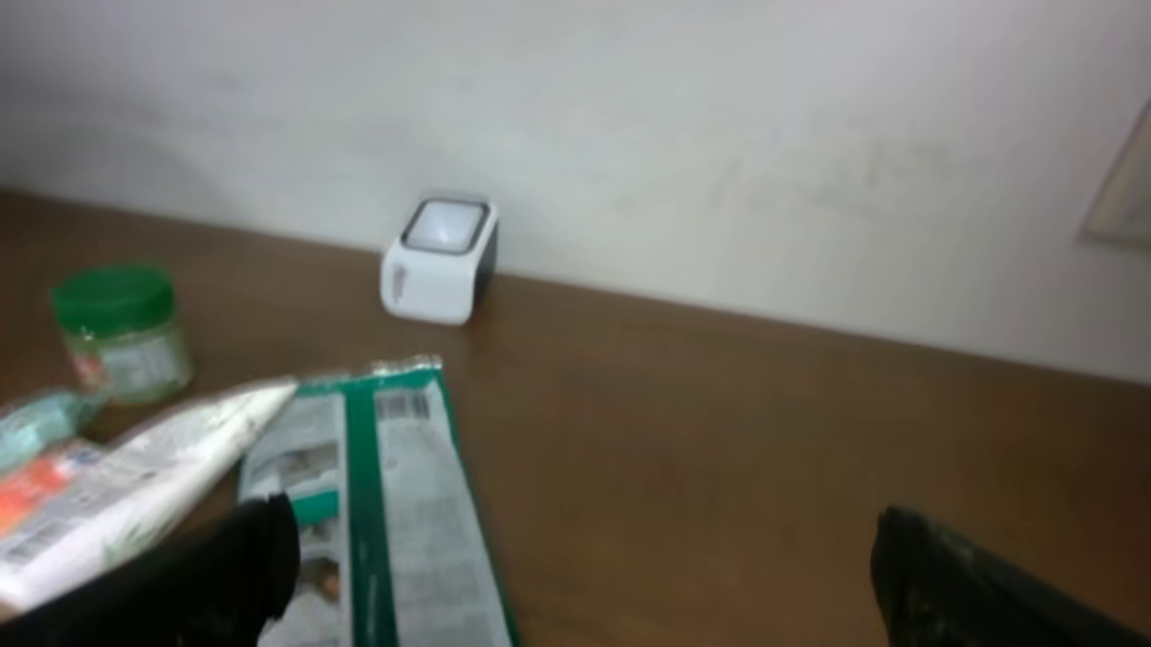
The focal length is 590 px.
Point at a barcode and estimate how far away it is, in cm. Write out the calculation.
Position in the image: (401, 403)
Opposite edges: (376, 405), (427, 405)
Apparent size = 427 − 376 = 51 px
True size ≈ 3.5 cm
Depth = focal length × true size ÷ apparent size = 590 × 3.5 ÷ 51 = 40.5 cm
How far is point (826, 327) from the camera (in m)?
0.622
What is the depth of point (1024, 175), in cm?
51.1
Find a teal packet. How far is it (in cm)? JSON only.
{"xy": [356, 450], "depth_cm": 37.3}
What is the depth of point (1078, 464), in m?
0.451
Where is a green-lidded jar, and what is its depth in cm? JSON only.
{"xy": [114, 304], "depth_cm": 38.0}
